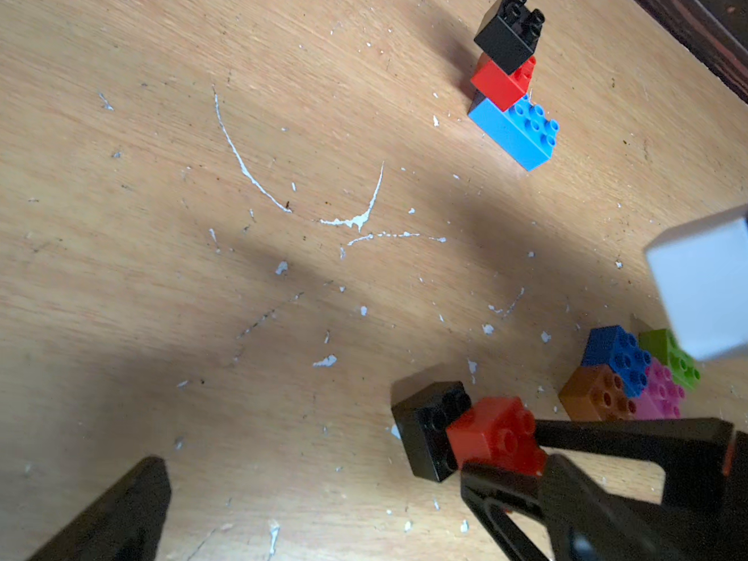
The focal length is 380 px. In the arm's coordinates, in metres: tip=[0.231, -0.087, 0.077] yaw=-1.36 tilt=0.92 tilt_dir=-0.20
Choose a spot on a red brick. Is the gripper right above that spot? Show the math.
Red brick: pixel (494, 432)
Spot straight below the gripper: (261, 445)
Gap right in the image ≈ 0.080 m
Gap up in the image ≈ 0.004 m
Image right, in the arm's axes = (cos(yaw), sin(yaw)) = (cos(-1.36), sin(-1.36)) = (0.209, -0.978)
Image up, in the arm's axes = (-sin(yaw), cos(yaw)) = (0.978, 0.209)
Move = gap right × image right + gap up × image up = 0.080 × (0.209, -0.978) + 0.004 × (0.978, 0.209) = (0.021, -0.077) m
New position = tip + move = (0.231, -0.087) + (0.021, -0.077) = (0.252, -0.164) m
Length of the move = √(0.021² + (-0.077)²) = 0.080 m
Lined up (within 0.02 m)? 0.080 ≥ 0.02, so no
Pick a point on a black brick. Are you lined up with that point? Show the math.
Black brick: pixel (426, 432)
Spot straight below the gripper: (261, 445)
Gap right in the image ≈ 0.066 m
Gap up in the image ≈ 0.004 m
Image right, in the arm's axes = (cos(yaw), sin(yaw)) = (cos(-1.36), sin(-1.36)) = (0.209, -0.978)
Image up, in the arm's axes = (-sin(yaw), cos(yaw)) = (0.978, 0.209)
Move = gap right × image right + gap up × image up = 0.066 × (0.209, -0.978) + 0.004 × (0.978, 0.209) = (0.018, -0.064) m
New position = tip + move = (0.231, -0.087) + (0.018, -0.064) = (0.249, -0.151) m
Length of the move = √(0.018² + (-0.064)²) = 0.066 m
Lined up (within 0.02 m)? 0.066 ≥ 0.02, so no
